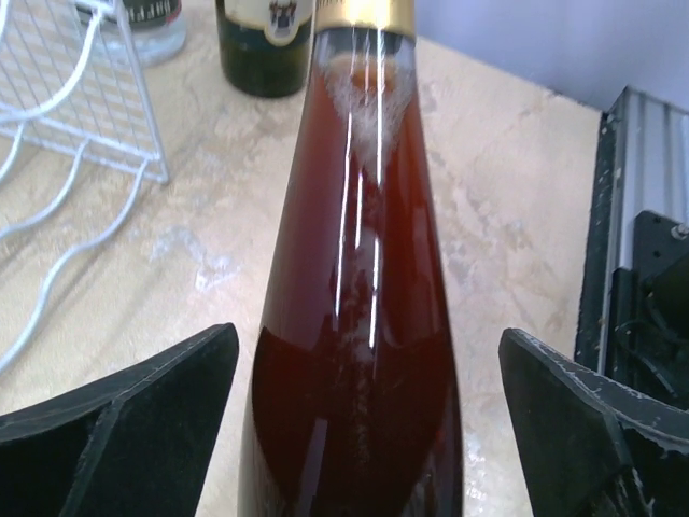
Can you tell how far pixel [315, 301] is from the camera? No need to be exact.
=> Approximately 0.12 meters
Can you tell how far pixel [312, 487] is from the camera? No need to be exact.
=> Approximately 0.11 meters
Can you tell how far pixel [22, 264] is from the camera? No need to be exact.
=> Approximately 0.30 meters
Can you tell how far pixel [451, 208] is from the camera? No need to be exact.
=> Approximately 0.37 meters
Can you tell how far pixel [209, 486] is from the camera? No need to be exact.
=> Approximately 0.24 meters
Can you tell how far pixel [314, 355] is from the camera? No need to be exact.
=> Approximately 0.11 meters
